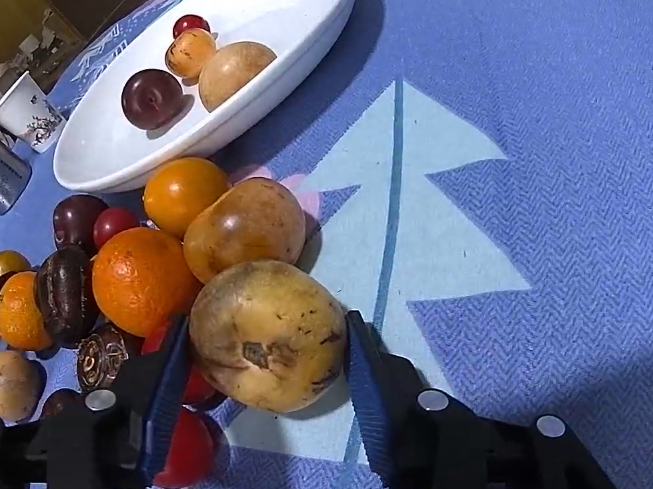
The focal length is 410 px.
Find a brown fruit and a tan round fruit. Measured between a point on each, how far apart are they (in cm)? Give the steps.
Brown fruit: pixel (257, 220), depth ≈ 13.0 cm
Tan round fruit: pixel (267, 331), depth ≈ 9.8 cm
Difference in the image plane ≈ 2.7 cm
Depth difference = 13.0 - 9.8 = 3.2 cm
Total distance = √(difference in the image plane² + depth difference²) = √(2.7² + 3.2²) = 4.2 cm
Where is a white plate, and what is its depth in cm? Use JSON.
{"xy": [290, 0], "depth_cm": 27.7}
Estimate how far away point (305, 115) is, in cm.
20.0
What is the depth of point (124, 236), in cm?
15.3
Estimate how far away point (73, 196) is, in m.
0.22
